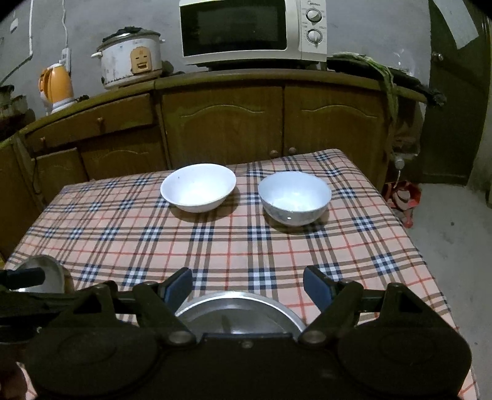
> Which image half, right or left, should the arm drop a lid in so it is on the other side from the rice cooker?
right
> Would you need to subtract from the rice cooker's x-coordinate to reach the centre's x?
no
